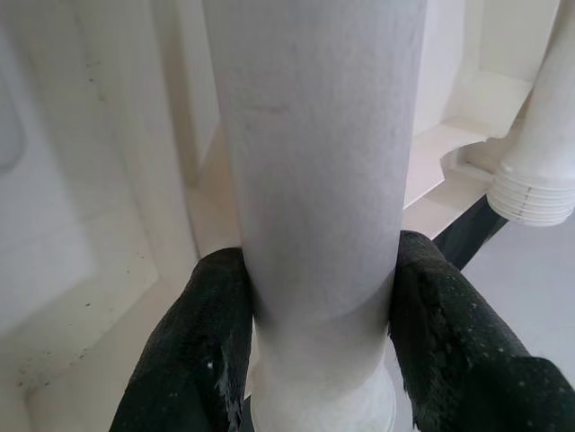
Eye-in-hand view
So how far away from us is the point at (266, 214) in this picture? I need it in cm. 6.7 centimetres
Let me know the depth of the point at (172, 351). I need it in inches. 2.4 inches
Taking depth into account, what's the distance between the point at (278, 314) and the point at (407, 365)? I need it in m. 0.029 metres
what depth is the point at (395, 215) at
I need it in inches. 2.8 inches
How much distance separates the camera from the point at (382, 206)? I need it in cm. 6.7 centimetres
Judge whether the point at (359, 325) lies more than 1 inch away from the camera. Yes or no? Yes
